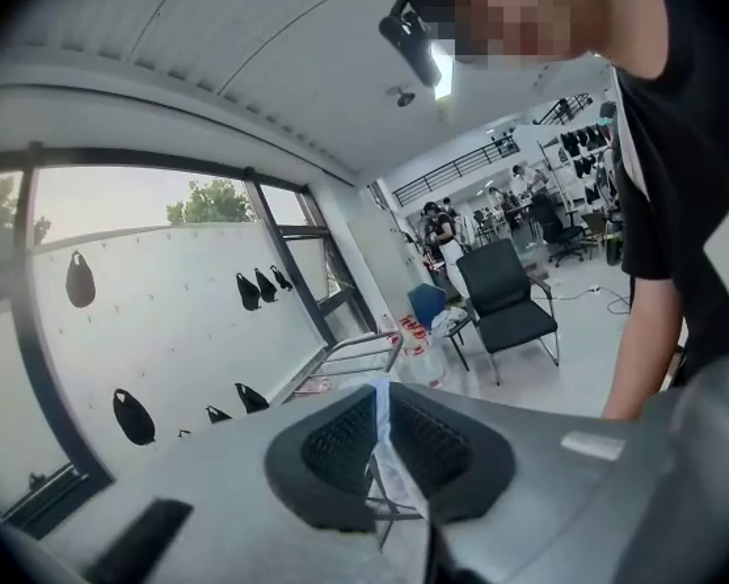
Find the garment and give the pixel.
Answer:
[382,416]

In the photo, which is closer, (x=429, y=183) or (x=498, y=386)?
(x=498, y=386)

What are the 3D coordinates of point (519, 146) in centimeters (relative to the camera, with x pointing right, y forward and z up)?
(262.8, 232.4, 250.4)

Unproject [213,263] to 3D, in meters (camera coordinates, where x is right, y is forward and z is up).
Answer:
(-0.946, 1.069, 0.175)

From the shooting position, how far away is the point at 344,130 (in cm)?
188.6

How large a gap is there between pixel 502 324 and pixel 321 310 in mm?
1521

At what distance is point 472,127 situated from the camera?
2356mm

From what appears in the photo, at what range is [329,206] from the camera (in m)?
2.321

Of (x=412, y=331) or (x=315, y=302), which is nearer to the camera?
(x=315, y=302)

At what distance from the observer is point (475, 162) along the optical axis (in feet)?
8.897

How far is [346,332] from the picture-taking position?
2269 millimetres

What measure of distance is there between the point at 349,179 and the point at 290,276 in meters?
1.926

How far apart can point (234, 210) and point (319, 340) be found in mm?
1260

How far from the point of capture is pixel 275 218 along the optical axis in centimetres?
183.2

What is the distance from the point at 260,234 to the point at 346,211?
3.991ft

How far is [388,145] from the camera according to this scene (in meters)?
2.449

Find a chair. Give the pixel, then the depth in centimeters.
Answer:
(509, 301), 129.6 centimeters

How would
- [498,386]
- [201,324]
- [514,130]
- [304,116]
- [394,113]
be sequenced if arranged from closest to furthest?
[201,324], [498,386], [304,116], [394,113], [514,130]

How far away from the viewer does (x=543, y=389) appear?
1.001 meters
